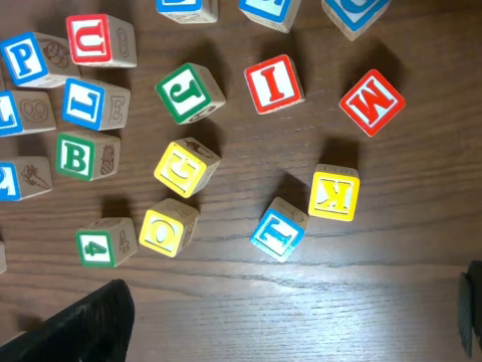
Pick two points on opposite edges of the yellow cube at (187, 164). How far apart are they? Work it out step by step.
Actual size ≈ 3.8 cm
Opposite edges: (171, 188), (201, 145)
Size in pixels = sqrt((201 - 171)^2 + (188 - 145)^2) = 52 px
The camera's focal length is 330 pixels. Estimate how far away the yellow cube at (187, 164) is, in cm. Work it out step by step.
Distance = focal length * actual size / size in pixels = 330 * 3.8 / 52 = 24.1 cm
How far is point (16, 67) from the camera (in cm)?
22.6
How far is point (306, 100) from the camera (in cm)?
23.2
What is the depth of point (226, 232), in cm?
26.4
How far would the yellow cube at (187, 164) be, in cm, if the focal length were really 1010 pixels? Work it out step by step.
Distance = focal length * actual size / size in pixels = 1010 * 3.8 / 52 = 73.8 cm
